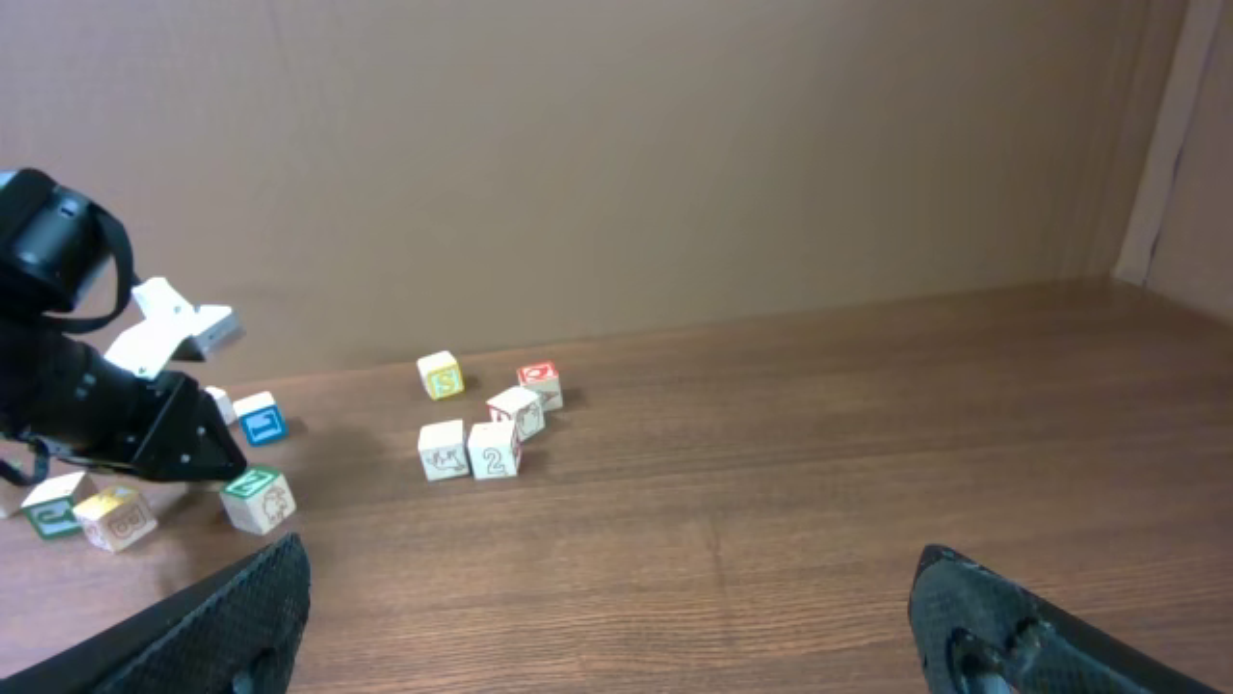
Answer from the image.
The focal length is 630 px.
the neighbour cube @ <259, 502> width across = 4.3 centimeters
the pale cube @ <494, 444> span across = 3.5 centimeters
